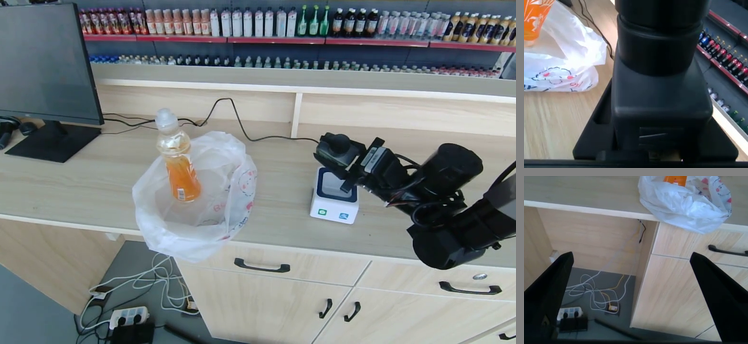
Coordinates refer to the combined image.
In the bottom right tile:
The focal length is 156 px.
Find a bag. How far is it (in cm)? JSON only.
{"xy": [685, 197], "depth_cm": 32.1}
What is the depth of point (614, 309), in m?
1.17
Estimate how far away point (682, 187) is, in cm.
32.8
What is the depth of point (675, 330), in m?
0.99
